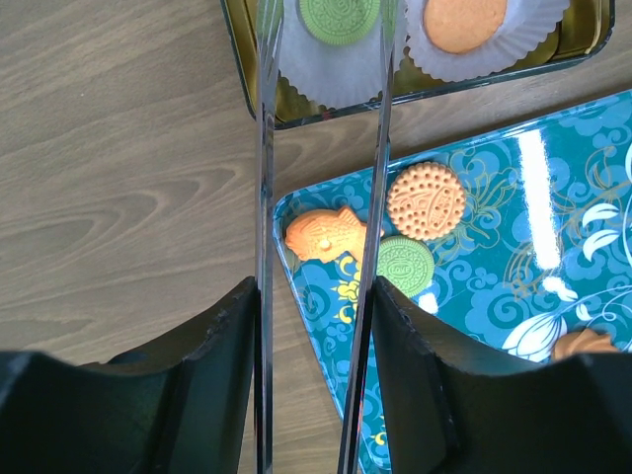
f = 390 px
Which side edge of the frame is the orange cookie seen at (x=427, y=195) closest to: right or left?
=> Right
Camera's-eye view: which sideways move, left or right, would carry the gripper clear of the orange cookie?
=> Left
